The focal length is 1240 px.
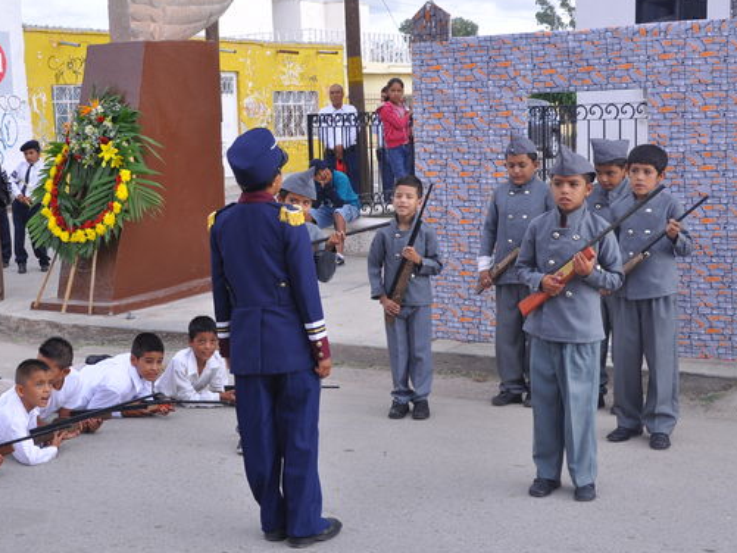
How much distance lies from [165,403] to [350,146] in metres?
9.95

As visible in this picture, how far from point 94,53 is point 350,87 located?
760 cm

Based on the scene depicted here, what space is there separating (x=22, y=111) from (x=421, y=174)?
19.9m

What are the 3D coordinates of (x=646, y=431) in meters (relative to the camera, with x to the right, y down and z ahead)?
(1.72, 0.96, 7.81)

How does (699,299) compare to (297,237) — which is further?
(699,299)

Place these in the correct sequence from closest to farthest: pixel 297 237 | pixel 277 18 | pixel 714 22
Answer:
pixel 297 237, pixel 714 22, pixel 277 18

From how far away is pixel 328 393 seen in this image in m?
9.20

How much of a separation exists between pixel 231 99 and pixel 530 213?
1041 inches

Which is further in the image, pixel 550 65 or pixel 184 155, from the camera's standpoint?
pixel 184 155

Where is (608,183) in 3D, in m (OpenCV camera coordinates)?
(1.49, -0.58, 7.84)

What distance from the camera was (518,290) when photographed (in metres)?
8.43

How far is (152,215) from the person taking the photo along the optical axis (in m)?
12.5

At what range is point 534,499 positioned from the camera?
21.1ft

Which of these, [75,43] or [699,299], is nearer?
[699,299]

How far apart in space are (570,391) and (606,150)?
1975mm

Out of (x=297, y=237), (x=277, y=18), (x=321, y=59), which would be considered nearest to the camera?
(x=297, y=237)

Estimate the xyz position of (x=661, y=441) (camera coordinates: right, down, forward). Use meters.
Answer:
(1.72, 0.97, 7.40)

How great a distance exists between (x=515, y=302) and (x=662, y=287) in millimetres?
1225

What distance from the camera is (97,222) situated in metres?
12.1

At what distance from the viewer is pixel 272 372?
226 inches

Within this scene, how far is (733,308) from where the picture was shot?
9099mm

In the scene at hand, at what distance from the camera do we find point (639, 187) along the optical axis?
7534 millimetres

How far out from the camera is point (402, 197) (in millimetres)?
8212
